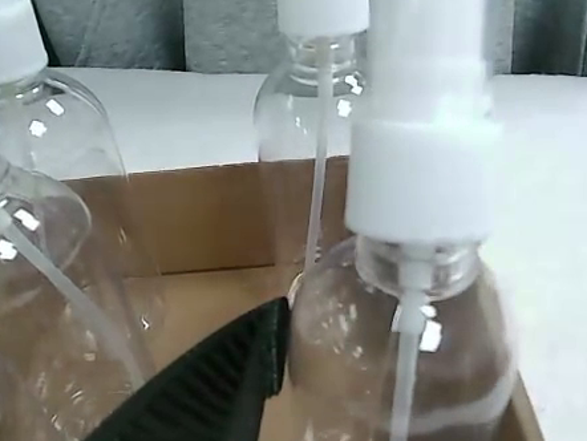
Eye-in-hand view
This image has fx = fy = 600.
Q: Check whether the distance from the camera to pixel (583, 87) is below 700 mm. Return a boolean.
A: True
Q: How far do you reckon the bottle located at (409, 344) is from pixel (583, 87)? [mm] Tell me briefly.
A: ~278 mm
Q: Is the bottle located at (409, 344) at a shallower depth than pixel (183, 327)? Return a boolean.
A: True
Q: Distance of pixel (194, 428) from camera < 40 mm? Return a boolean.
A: False
